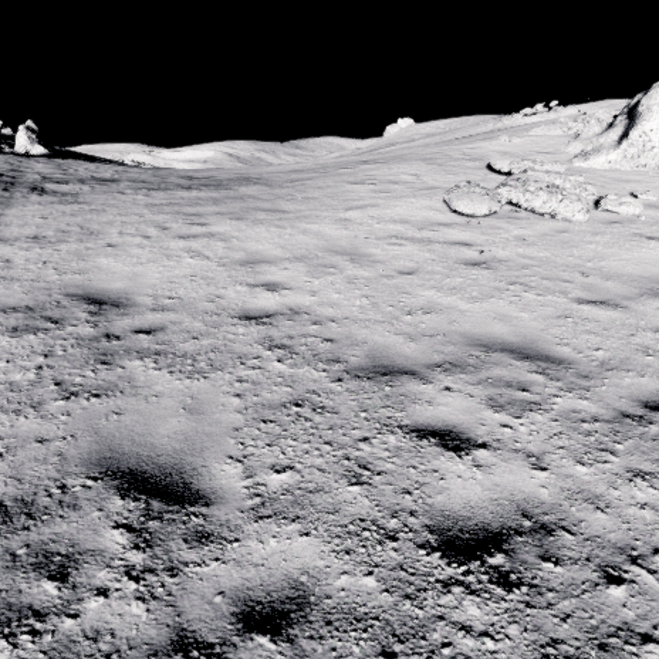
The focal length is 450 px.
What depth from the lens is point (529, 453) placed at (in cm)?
382

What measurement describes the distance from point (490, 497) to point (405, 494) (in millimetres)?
643

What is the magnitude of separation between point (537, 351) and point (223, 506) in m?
3.95

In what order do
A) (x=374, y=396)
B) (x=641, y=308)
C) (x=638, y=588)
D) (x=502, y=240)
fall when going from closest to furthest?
(x=638, y=588), (x=374, y=396), (x=641, y=308), (x=502, y=240)

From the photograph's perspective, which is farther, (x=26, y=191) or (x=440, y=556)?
(x=26, y=191)

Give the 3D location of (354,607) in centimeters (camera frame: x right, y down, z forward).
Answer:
(16, 160, 271)

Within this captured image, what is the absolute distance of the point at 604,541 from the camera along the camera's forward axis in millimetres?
3061

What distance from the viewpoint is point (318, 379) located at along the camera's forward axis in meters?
4.84

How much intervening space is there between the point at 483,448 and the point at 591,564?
1150 mm

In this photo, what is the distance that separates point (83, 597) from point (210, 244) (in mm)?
7126

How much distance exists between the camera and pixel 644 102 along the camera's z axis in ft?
41.3

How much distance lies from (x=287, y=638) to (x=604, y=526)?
7.47 ft

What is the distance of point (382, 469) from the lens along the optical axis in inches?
144

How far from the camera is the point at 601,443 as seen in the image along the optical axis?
3.92 metres

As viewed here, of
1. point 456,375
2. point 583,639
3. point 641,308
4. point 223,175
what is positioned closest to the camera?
point 583,639

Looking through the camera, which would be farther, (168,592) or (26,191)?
(26,191)

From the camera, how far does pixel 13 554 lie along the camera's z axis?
3055mm

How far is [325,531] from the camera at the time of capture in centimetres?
317

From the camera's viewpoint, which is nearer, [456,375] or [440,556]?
[440,556]

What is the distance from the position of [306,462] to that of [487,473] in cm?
146

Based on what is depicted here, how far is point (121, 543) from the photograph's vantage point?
311 centimetres

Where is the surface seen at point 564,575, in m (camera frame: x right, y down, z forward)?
(1.50, 1.55, 2.85)

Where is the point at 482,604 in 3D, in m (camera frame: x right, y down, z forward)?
(0.91, 1.61, 2.71)
